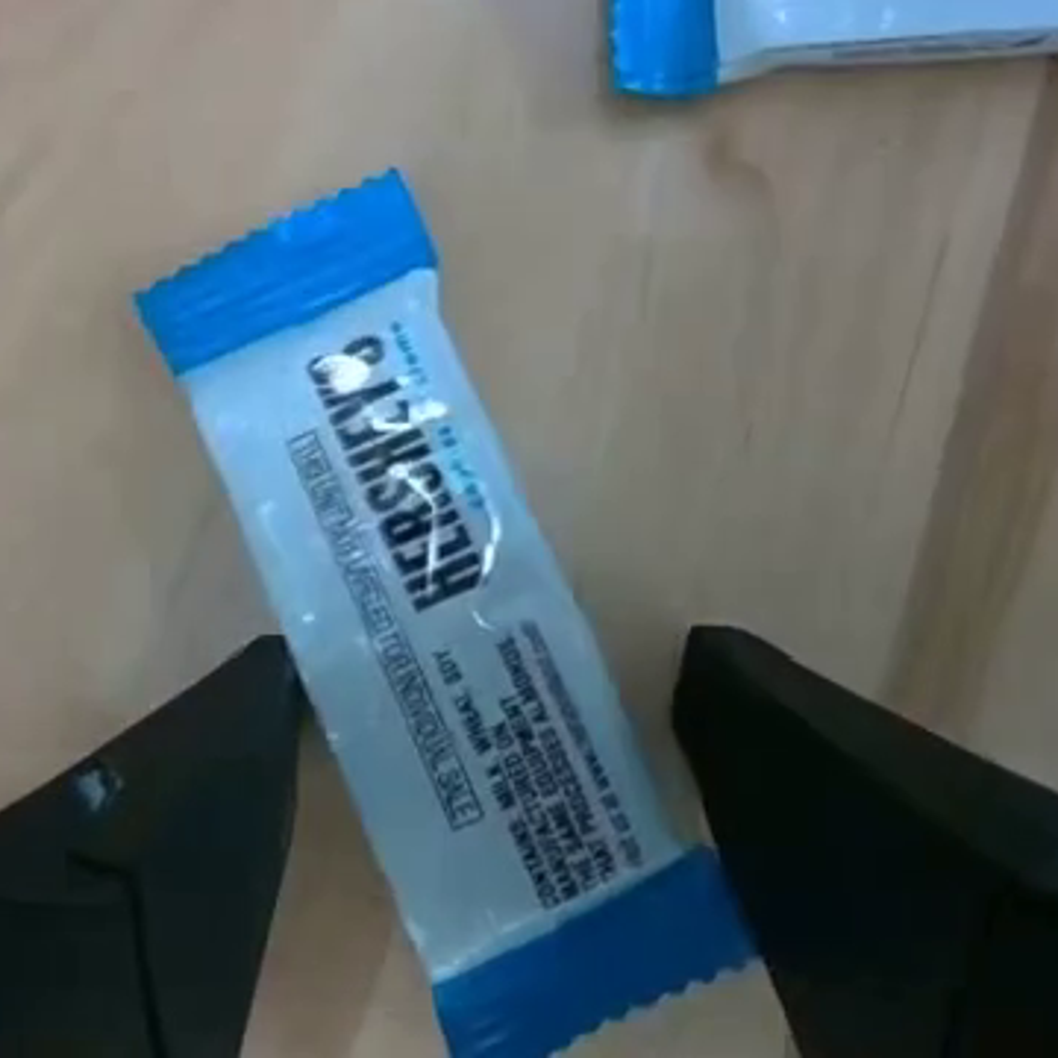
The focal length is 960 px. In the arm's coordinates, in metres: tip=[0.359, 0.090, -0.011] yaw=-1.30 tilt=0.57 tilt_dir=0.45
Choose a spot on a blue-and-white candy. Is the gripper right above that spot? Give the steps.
Blue-and-white candy: pixel (430, 601)
Going straight down, the gripper lands at: (519, 687)
Error right in the picture ~ -0.009 m
Error up in the picture ~ 0.009 m
Picture right, in the arm's axes = (cos(yaw), sin(yaw)) = (cos(-1.30), sin(-1.30)) = (0.267, -0.964)
Picture up, in the arm's axes = (-sin(yaw), cos(yaw)) = (0.964, 0.267)
Move = error right * picture right + error up * picture up = -0.009 * (0.267, -0.964) + 0.009 * (0.964, 0.267) = (0.006, 0.011) m
Goal = tip + move = (0.359, 0.090) + (0.006, 0.011) = (0.365, 0.101) m
Length of the move = sqrt(0.006**2 + 0.011**2) = 0.013 m
Lined up (within 0.02 m)? 0.013 < 0.02, so yes
